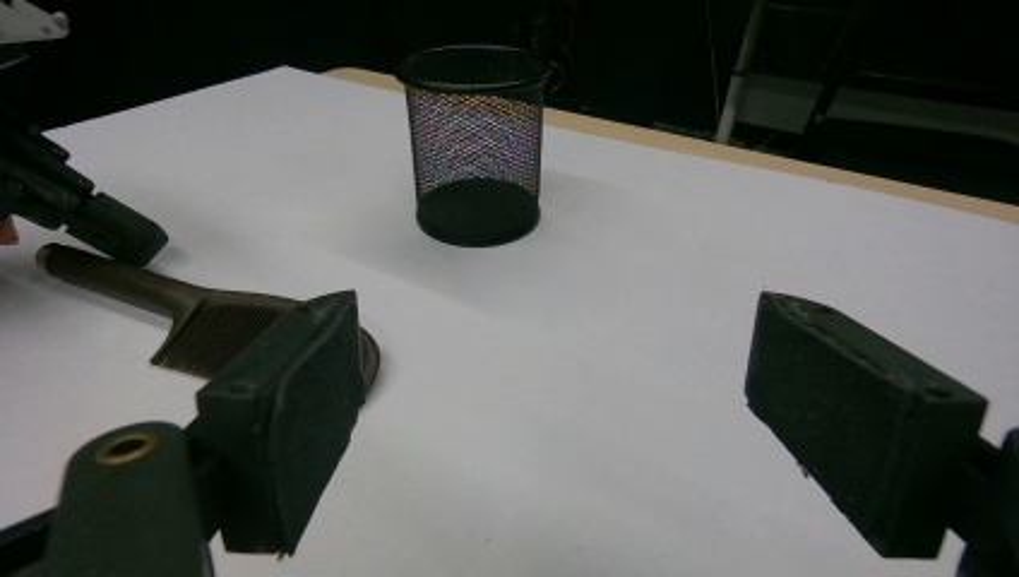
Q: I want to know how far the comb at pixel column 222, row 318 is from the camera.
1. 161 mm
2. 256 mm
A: 2.
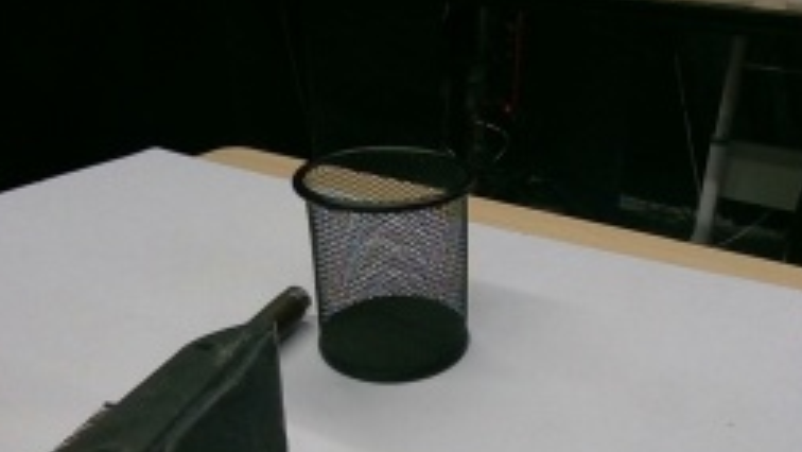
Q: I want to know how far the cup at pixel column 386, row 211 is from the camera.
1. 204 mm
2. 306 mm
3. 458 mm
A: 2.
